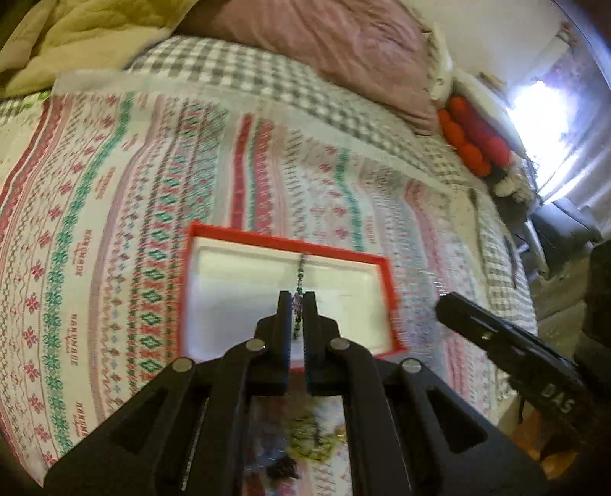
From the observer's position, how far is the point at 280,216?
0.792ft

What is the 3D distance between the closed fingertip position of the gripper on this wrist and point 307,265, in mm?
61

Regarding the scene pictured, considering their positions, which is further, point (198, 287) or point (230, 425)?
point (198, 287)

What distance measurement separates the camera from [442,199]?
0.45 m

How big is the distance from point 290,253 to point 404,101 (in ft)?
2.07

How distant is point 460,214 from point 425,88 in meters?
0.44

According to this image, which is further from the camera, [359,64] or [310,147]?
[359,64]

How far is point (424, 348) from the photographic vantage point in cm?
25.1

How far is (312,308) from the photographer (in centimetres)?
10.5

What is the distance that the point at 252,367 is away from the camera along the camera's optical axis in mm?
70

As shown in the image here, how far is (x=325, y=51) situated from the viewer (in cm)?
40.9

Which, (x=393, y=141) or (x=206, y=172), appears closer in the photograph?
(x=206, y=172)

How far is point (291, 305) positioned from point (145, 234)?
0.14m

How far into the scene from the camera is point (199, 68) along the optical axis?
9.56 inches

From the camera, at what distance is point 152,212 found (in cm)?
17.8

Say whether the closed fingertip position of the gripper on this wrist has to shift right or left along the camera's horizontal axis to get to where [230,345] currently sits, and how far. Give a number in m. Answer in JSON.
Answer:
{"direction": "left", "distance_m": 0.041}

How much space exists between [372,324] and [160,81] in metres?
0.36

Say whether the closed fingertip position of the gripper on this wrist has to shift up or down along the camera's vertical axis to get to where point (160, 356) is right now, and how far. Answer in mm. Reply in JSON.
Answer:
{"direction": "down", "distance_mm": 49}

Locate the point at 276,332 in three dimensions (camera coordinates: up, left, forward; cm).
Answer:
(-3.6, 0.8, 8.6)

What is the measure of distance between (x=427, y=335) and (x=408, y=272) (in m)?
0.09

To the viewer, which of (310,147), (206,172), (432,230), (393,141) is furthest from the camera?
(393,141)

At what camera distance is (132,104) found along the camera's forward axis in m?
0.19

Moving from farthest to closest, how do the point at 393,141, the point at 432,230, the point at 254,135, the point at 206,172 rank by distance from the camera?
1. the point at 393,141
2. the point at 432,230
3. the point at 254,135
4. the point at 206,172

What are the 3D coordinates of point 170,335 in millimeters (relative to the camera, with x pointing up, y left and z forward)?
(-70, 93, 147)

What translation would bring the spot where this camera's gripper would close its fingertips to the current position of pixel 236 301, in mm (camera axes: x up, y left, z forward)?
(-6, 39, 19)

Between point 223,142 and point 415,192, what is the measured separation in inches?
13.98

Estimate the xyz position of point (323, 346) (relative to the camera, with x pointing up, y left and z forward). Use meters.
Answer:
(-0.038, -0.010, 0.078)
